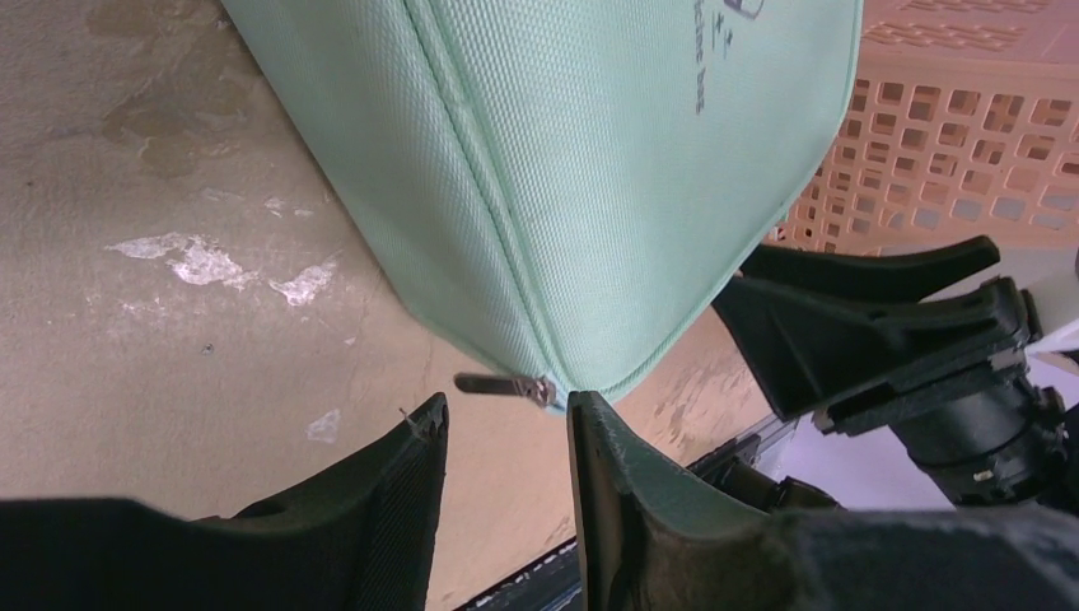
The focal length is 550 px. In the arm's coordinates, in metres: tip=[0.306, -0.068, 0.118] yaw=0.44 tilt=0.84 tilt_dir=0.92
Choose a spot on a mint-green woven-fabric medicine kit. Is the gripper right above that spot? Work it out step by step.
Mint-green woven-fabric medicine kit: pixel (571, 145)
Where the gripper would land: (332, 281)
Error right in the image ~ 0.031 m
Error up in the image ~ 0.062 m
Image right, in the arm's axes = (cos(yaw), sin(yaw)) = (cos(0.44), sin(0.44)) = (0.905, 0.426)
Image up, in the arm's axes = (-sin(yaw), cos(yaw)) = (-0.426, 0.905)
Move = error right * image right + error up * image up = 0.031 * (0.905, 0.426) + 0.062 * (-0.426, 0.905) = (0.002, 0.069) m
New position = tip + move = (0.306, -0.068) + (0.002, 0.069) = (0.308, 0.001) m
Length of the move = sqrt(0.002**2 + 0.069**2) = 0.069 m
Lined up (within 0.02 m)? 0.069 >= 0.02, so no
